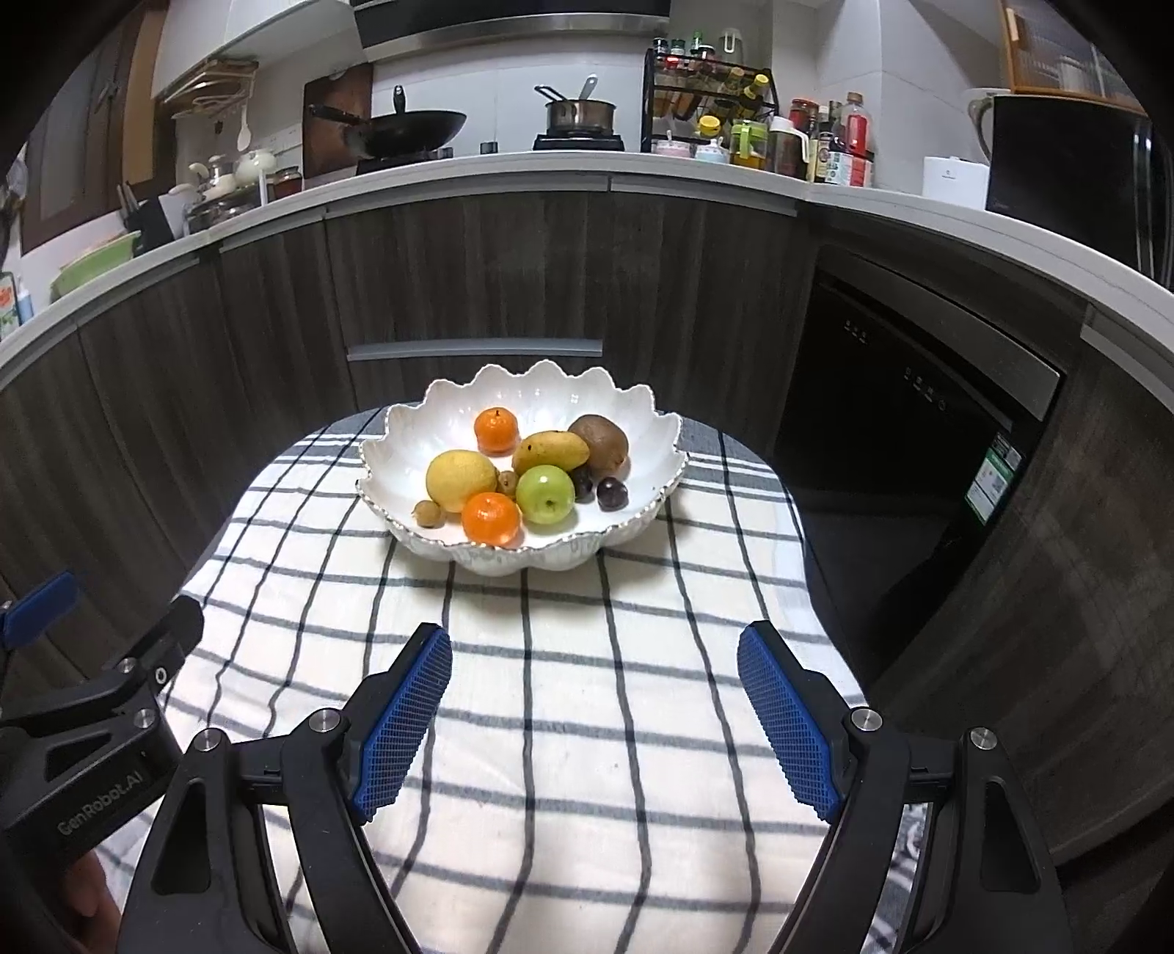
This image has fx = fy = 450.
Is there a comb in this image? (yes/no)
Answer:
No.
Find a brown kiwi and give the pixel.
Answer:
(600,442)
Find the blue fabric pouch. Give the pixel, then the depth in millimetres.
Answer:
Not in frame.
